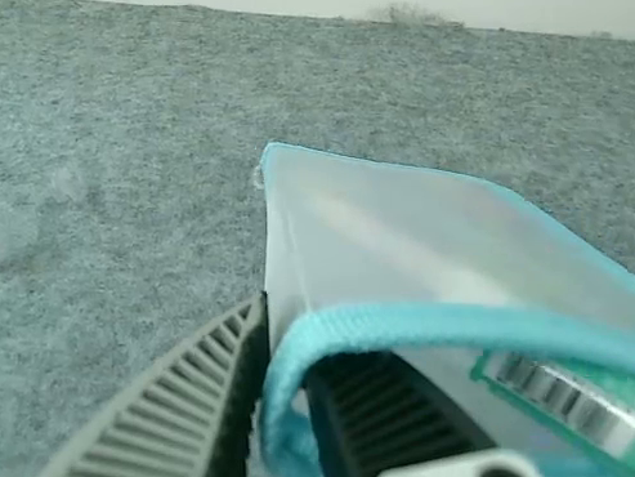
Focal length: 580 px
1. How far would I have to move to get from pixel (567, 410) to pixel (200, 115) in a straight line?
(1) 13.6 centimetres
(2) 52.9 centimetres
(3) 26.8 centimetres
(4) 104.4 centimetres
(3)
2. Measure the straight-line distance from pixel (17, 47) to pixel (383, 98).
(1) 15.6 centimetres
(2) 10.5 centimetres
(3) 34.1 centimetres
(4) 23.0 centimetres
(4)
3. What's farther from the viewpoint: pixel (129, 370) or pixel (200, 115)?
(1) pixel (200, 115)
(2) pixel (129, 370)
(1)
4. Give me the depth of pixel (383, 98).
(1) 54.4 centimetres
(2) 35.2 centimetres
(2)
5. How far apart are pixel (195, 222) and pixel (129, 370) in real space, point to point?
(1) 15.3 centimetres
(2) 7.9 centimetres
(2)
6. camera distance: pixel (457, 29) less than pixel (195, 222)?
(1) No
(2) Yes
(1)
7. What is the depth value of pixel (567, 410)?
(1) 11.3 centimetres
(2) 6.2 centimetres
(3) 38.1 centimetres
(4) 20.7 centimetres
(1)
